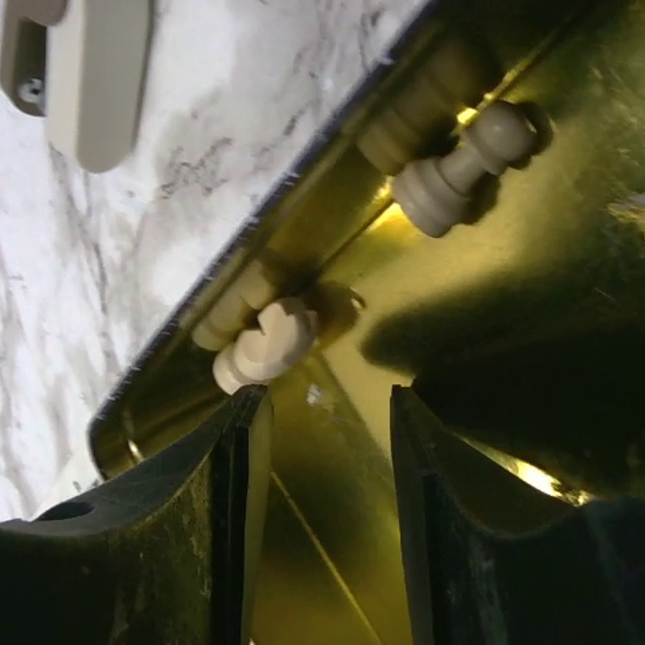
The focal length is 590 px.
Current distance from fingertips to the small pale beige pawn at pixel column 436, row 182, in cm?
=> 6.3
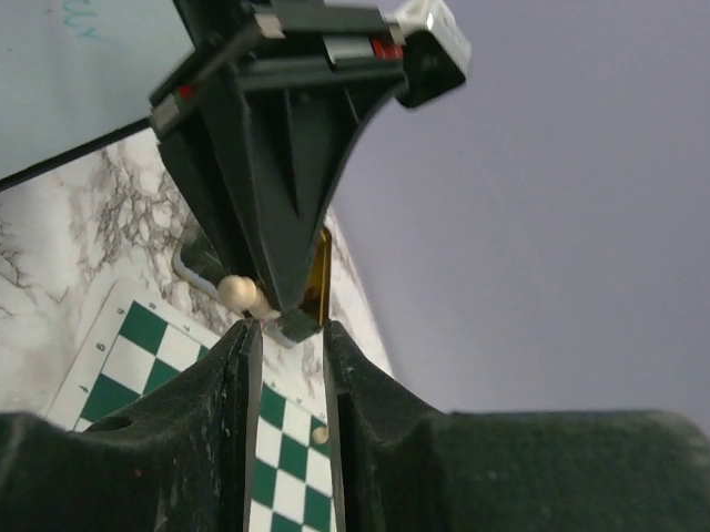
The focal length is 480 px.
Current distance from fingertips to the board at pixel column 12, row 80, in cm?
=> 28.1
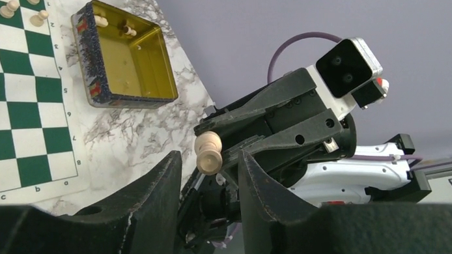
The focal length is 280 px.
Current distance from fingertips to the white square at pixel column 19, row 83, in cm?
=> 35.3
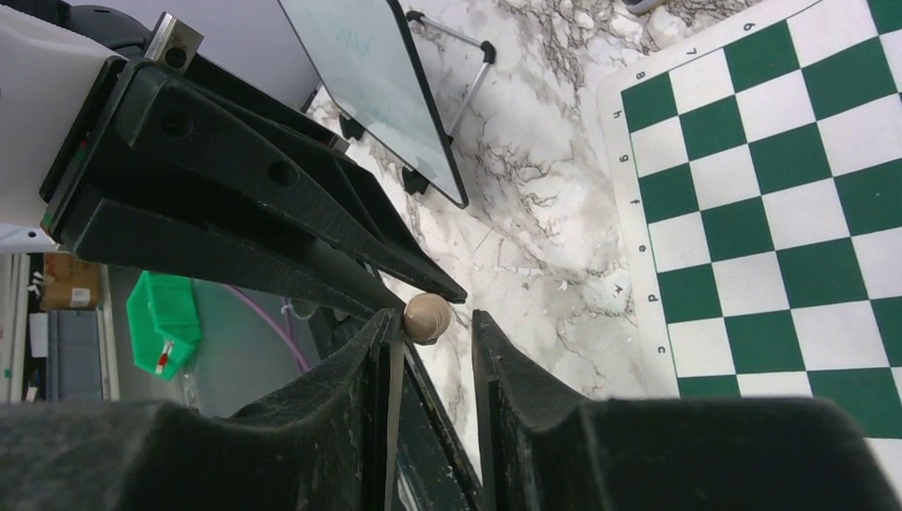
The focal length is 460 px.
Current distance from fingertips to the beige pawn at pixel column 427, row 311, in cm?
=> 1.4
